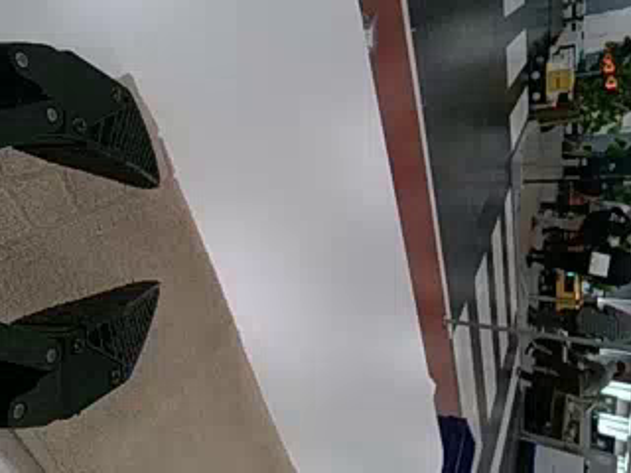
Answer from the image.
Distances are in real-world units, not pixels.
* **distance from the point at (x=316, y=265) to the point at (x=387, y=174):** 0.7 feet
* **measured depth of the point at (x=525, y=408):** 26.7 feet
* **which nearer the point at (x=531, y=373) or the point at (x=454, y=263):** the point at (x=454, y=263)
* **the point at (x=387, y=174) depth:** 2.1 feet
